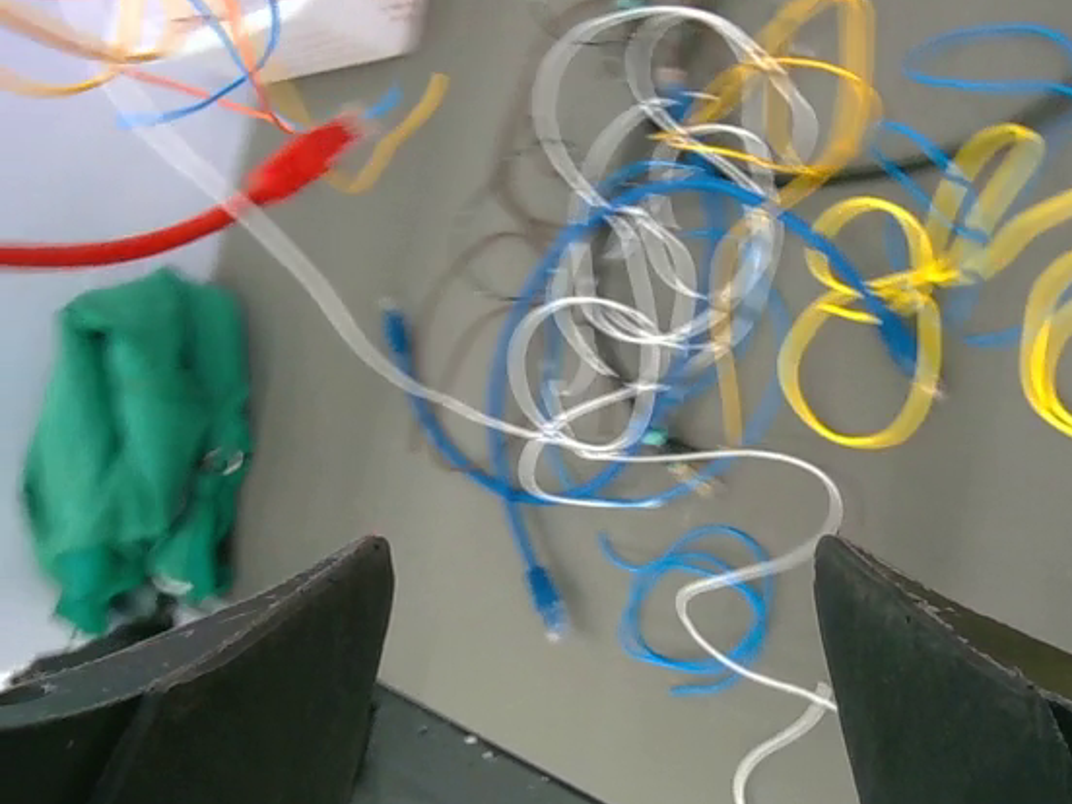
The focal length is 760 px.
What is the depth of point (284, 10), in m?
0.467
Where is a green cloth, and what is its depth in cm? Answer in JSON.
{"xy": [140, 449], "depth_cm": 52.9}
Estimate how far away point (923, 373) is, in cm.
33.1
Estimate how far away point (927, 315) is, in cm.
33.2
